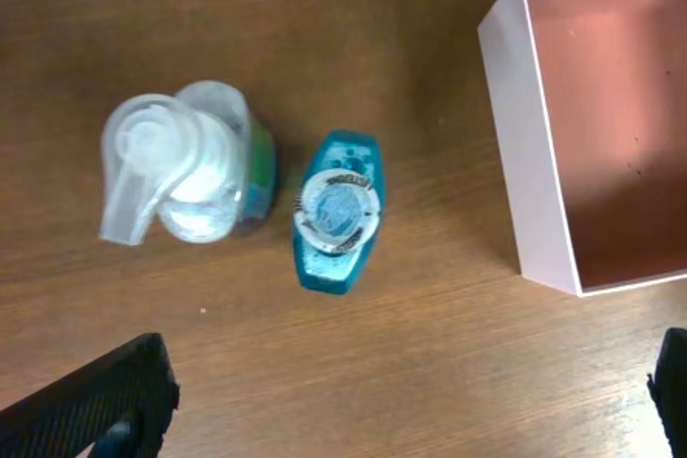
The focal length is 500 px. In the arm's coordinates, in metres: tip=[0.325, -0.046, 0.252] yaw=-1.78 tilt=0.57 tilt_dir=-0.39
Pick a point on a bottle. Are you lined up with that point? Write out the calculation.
Bottle: at (189, 148)
Going straight down, the gripper lands at: (373, 268)
Gap right in the image ~ -0.076 m
Gap up in the image ~ 0.055 m
Image right, in the arm's axes = (cos(yaw), sin(yaw)) = (cos(-1.78), sin(-1.78)) = (-0.208, -0.978)
Image up, in the arm's axes = (-sin(yaw), cos(yaw)) = (0.978, -0.208)
Move = gap right * image right + gap up * image up = -0.076 * (-0.208, -0.978) + 0.055 * (0.978, -0.208) = (0.070, 0.063) m
Goal = tip + move = (0.325, -0.046) + (0.070, 0.063) = (0.395, 0.017) m
Length of the move = sqrt(0.070**2 + 0.063**2) = 0.094 m
Lined up (within 0.02 m)? 0.094 >= 0.02, so no
